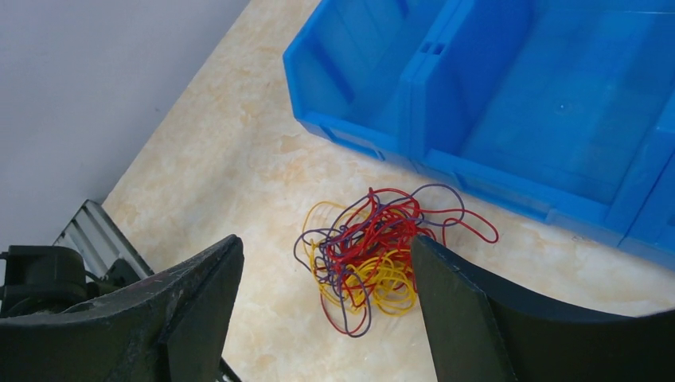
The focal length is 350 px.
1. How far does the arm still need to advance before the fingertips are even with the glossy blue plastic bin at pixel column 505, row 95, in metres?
0.207 metres
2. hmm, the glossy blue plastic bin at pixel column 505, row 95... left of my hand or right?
right
